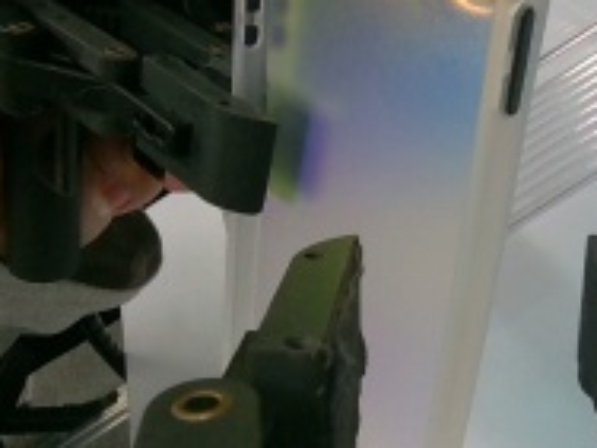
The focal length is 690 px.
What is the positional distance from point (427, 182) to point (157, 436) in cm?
7.7

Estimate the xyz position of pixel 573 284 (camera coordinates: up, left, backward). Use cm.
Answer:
(-2.6, -11.7, -28.0)

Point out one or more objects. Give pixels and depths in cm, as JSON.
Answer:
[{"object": "case", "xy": [395, 109], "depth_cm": 12.9}]

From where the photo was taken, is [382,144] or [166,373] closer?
[382,144]

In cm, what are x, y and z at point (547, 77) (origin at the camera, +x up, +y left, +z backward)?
(8.8, -14.9, -39.8)

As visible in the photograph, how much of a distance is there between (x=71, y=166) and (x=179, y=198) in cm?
31.1

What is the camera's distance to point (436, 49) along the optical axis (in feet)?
0.387

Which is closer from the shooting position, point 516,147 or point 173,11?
point 516,147

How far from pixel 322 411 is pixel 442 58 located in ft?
0.231

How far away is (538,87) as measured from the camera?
15.55 inches

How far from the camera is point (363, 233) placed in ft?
0.476

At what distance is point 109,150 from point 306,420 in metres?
0.182

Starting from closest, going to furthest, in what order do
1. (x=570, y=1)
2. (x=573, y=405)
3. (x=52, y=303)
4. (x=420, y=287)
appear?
1. (x=420, y=287)
2. (x=573, y=405)
3. (x=52, y=303)
4. (x=570, y=1)

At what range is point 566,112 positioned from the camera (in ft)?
1.195

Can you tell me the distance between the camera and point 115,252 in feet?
1.023

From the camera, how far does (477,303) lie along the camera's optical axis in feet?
0.386

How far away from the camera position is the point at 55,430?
1.531 meters

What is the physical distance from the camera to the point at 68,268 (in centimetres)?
26.9
